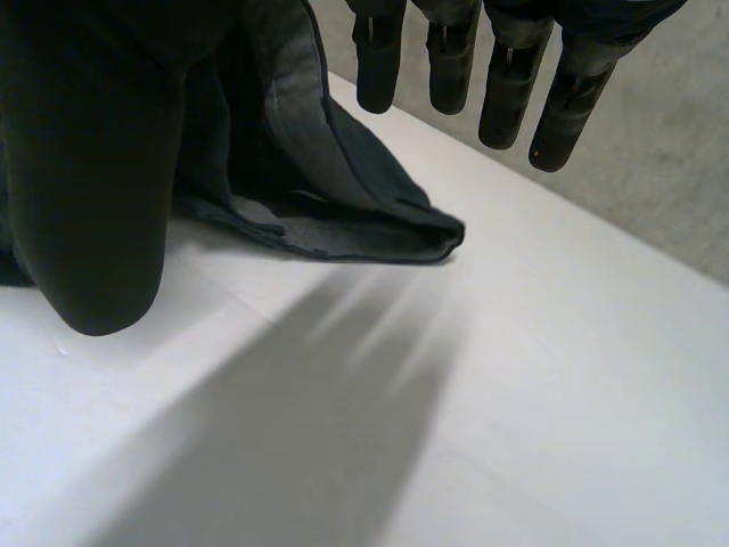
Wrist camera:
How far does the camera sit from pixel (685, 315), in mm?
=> 522
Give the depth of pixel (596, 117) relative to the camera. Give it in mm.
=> 602
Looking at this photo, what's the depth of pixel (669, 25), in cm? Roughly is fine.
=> 53
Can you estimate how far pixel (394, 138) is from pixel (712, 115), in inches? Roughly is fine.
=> 15
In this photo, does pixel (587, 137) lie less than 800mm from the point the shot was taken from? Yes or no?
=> Yes.
